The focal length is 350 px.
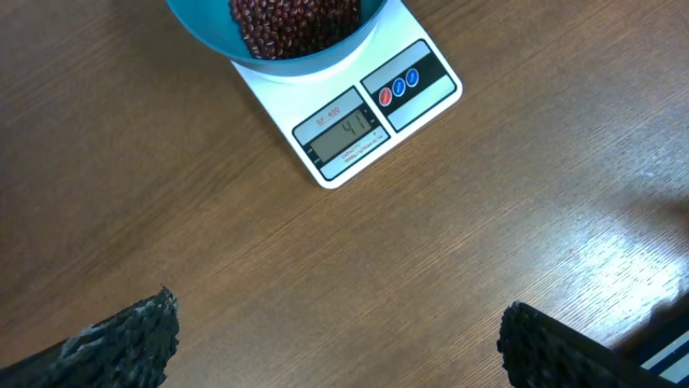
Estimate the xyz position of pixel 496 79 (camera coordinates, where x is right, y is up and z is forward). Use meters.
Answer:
(0.140, 0.107, 0.321)

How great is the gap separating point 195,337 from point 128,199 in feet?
0.462

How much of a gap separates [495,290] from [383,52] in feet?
0.753

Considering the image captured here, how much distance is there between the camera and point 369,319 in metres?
0.306

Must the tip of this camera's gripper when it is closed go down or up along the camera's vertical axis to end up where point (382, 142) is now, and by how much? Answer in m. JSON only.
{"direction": "up", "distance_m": 0.079}

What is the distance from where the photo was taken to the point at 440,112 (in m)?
0.320

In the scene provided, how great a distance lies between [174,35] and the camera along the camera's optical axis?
1.105ft

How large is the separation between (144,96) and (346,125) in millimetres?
198

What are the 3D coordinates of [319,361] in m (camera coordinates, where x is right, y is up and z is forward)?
(-0.022, -0.146, 0.305)

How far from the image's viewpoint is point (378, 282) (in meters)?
0.309

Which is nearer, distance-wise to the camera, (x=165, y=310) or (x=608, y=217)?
(x=165, y=310)

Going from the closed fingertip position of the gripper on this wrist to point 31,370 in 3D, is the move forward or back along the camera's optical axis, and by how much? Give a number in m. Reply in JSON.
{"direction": "back", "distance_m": 0.038}

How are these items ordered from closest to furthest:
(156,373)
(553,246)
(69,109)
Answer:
(156,373)
(553,246)
(69,109)

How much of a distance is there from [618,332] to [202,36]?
1.334ft

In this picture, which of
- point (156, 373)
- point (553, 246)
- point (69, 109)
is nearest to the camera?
point (156, 373)

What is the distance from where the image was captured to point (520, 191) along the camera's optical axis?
31.1 cm

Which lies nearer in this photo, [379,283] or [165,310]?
[165,310]

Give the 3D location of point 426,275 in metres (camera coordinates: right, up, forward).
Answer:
(0.072, -0.071, 0.308)

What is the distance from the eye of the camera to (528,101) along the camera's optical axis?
31.8 centimetres

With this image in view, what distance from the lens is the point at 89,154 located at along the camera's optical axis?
12.94 inches

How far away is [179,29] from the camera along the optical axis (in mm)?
337

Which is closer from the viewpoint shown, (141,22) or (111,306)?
(111,306)

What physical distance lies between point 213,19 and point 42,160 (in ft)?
0.722

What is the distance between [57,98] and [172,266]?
201 mm

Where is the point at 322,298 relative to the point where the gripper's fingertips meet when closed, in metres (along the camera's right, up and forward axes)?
(-0.019, -0.057, 0.214)

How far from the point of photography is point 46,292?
0.317 m

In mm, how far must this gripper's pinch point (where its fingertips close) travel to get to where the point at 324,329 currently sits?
228
